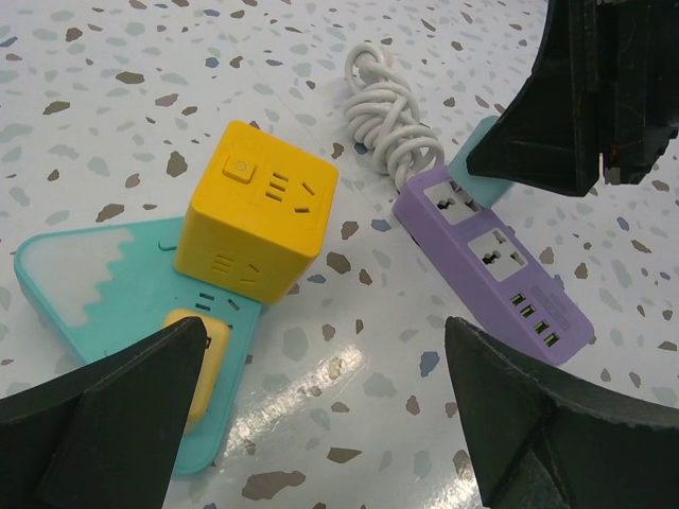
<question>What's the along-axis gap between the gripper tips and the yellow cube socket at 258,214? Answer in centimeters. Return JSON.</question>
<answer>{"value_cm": 5.2}</answer>
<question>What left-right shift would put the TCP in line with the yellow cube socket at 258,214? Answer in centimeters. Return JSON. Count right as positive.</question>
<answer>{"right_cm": -2.9}</answer>
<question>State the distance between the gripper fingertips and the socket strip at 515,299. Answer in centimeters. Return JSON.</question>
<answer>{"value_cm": 16.2}</answer>
